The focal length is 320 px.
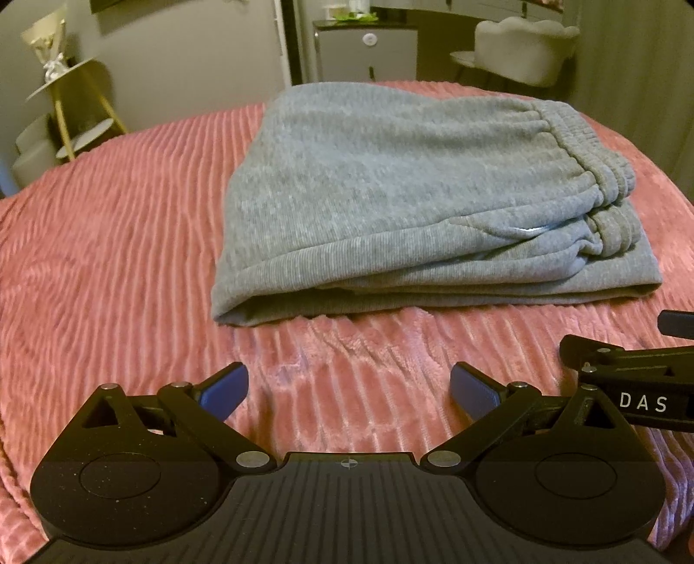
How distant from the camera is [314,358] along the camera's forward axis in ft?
0.628

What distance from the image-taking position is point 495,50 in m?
0.943

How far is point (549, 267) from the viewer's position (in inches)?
7.04

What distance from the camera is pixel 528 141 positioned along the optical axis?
0.794 feet

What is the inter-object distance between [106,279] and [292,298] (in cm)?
19.5

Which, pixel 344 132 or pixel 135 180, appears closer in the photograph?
pixel 344 132

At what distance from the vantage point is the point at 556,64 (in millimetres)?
922

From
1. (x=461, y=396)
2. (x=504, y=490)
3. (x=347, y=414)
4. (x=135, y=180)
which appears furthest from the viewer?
(x=135, y=180)

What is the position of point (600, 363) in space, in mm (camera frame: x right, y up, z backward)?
(126, -38, -127)

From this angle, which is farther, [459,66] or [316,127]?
[459,66]

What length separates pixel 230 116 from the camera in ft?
1.374

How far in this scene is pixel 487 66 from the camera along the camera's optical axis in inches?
40.80

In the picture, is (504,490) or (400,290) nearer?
(504,490)

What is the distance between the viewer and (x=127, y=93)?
1210 millimetres

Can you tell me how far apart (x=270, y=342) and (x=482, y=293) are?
0.140 metres

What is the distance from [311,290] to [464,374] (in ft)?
0.346

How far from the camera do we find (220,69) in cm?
125.1

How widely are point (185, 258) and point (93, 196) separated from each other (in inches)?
9.78

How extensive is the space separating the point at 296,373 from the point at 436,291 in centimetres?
9.7

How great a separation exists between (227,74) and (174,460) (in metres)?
1.742

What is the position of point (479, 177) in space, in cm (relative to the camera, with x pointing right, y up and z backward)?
(9.0, 7.9, -20.8)

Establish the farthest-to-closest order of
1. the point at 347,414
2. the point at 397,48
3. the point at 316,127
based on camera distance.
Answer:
the point at 397,48, the point at 316,127, the point at 347,414

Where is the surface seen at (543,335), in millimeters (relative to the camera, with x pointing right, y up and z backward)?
(133, -32, -196)
